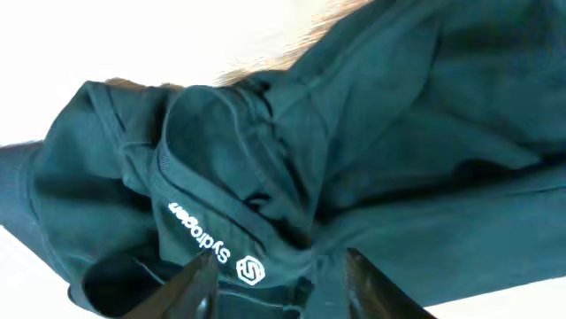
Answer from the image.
[request] Which way, and how far, should the hand shift sideways to be centered on the white printed logo?
[reply] 1.9 cm left
[request] Would a 2.3 cm advance of the TCP along its approach vector fall short of the white printed logo? Return a boolean.
[reply] true
[request] Quick one: in the hand's frame, is the white printed logo up or down from the tool line, and how far?
[reply] 6.3 cm down
